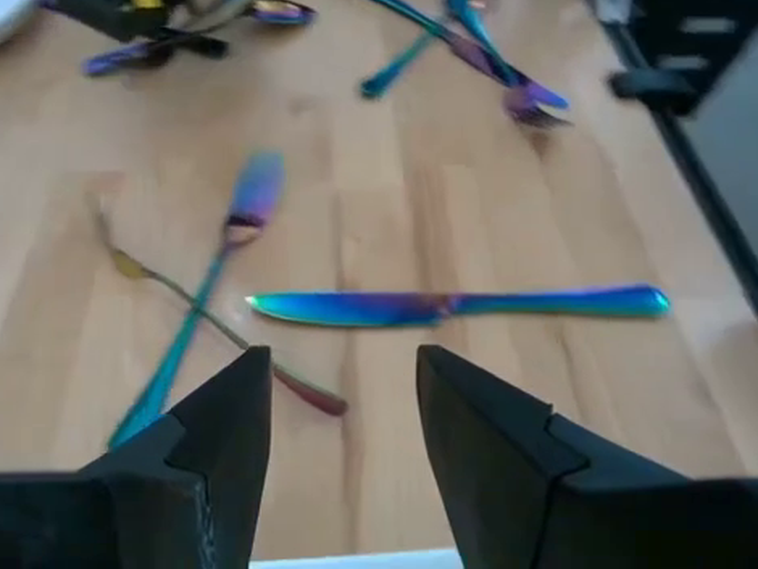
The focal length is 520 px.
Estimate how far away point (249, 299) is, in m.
0.292
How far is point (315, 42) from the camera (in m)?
0.432
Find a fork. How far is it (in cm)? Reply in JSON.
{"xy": [195, 313], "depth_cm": 28.9}
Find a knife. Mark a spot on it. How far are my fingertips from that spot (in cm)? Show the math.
Where the fingertips would meet: at (352, 375), depth ~ 11.0 cm
Knife: at (462, 305), depth ~ 28.8 cm
Forward = object depth - fingertip depth = 28.8 - 11.0 = 17.8 cm
Right of the fingertips ~ 7.7 cm
Down from the fingertips ~ -0.7 cm
Total distance = sqrt(forward**2 + right**2 + down**2) = sqrt(17.8**2 + 7.7**2 + (-0.7)**2) = 19.4 cm
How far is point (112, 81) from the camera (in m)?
0.407
